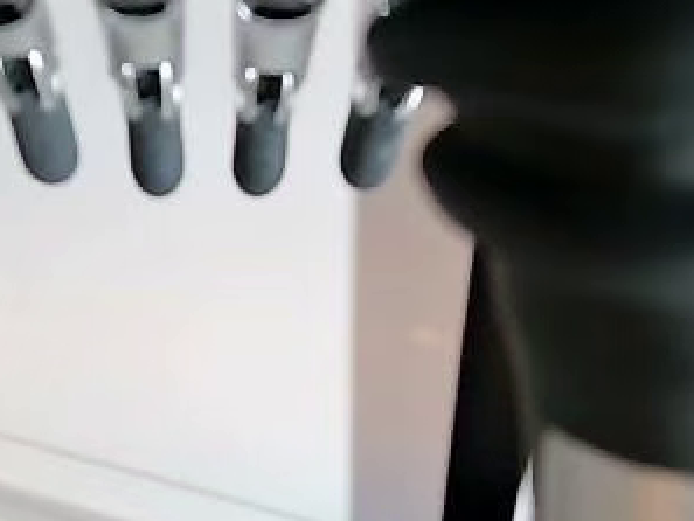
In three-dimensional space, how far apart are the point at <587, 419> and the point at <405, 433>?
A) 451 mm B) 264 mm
B
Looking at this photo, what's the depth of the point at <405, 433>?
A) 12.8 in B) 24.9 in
A
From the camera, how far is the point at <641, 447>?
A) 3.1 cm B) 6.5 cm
B
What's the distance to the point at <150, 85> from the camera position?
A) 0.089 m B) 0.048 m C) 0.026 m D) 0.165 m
D
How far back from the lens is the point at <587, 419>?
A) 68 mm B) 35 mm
A
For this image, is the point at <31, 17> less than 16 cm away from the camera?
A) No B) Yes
B
